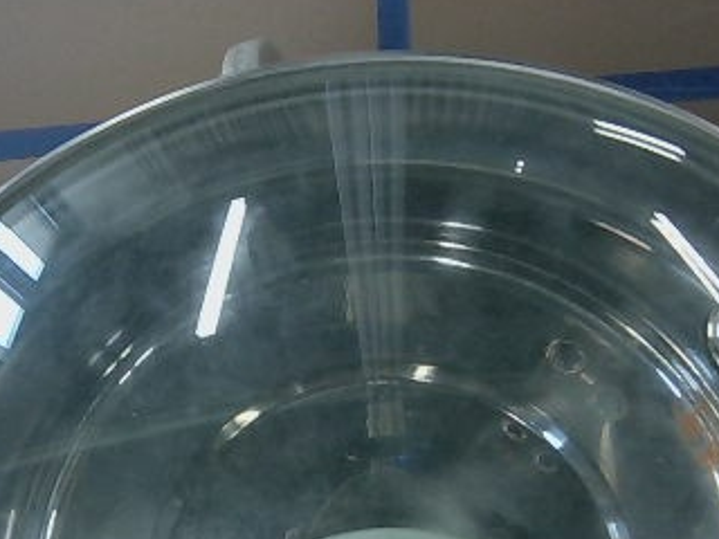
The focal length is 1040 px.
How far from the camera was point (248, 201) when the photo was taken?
215mm

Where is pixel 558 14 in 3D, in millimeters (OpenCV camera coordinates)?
(62, -79, 334)

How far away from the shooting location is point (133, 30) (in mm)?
340

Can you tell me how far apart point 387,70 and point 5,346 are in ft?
0.309

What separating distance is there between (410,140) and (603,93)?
38 mm

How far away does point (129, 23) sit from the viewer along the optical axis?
340 mm

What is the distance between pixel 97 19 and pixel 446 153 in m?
0.178

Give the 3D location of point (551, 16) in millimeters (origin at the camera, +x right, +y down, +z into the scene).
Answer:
(60, -78, 334)

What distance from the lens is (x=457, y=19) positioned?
33.5cm

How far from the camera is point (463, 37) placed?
334 mm

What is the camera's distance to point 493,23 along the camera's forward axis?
33.4cm

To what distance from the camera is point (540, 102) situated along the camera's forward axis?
192 mm

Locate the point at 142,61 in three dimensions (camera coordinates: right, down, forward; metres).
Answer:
(-0.070, -0.066, 0.338)

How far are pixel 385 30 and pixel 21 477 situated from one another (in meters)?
0.183

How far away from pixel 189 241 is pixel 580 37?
0.166 metres

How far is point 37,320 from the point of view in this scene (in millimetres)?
211

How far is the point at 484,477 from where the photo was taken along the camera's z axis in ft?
0.876
